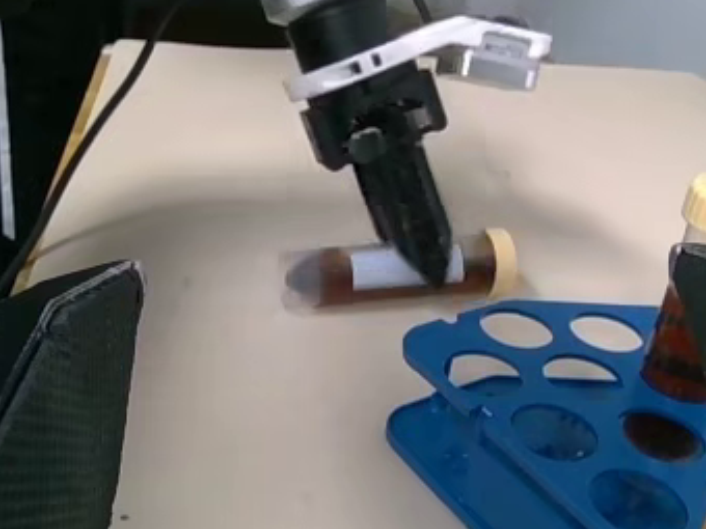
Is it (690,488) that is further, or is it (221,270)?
(221,270)

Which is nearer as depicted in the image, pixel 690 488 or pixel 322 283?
pixel 690 488

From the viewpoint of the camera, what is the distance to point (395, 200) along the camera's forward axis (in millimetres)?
375

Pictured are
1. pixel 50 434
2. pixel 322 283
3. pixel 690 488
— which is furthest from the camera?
pixel 322 283

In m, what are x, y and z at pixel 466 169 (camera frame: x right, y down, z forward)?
(0.079, -0.067, 0.574)

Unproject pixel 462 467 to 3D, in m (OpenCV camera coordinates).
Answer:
(0.040, 0.074, 0.298)

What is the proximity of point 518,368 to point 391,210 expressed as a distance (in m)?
0.113

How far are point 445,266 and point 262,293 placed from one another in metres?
0.090

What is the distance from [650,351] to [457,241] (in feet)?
0.434

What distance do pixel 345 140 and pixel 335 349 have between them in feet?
0.308

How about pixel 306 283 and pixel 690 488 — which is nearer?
pixel 690 488

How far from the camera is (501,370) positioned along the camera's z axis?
0.317m

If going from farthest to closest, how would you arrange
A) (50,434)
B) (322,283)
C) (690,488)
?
(322,283) > (690,488) > (50,434)

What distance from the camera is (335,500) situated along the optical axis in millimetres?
286

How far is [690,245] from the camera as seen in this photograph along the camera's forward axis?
102 millimetres

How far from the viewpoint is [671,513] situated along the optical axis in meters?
0.241

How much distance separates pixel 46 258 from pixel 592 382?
269 mm

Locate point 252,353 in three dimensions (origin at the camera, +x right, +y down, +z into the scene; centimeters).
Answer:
(-4.4, 3.9, 35.7)

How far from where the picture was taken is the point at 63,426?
0.241 feet

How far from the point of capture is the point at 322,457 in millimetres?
305

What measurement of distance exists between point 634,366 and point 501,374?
4.9 cm

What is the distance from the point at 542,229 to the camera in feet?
1.642

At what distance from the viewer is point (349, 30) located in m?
0.359
